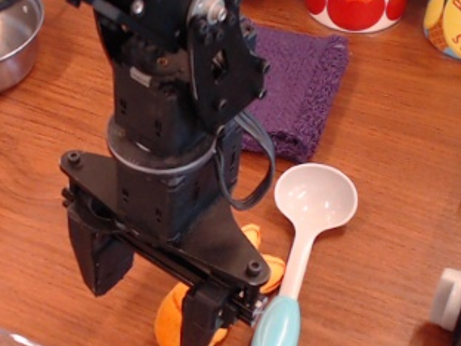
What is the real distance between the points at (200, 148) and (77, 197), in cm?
8.1
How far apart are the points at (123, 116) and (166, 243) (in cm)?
5.8
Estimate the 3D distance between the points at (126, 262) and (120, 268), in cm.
0.4
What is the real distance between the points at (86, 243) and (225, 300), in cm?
6.9
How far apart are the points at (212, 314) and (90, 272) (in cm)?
7.2
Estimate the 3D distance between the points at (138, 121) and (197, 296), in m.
0.079
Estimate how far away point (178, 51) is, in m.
0.269
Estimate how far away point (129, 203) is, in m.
0.346
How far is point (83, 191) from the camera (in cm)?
37.8
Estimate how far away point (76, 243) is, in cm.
38.9
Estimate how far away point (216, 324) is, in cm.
35.5
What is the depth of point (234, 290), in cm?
35.2
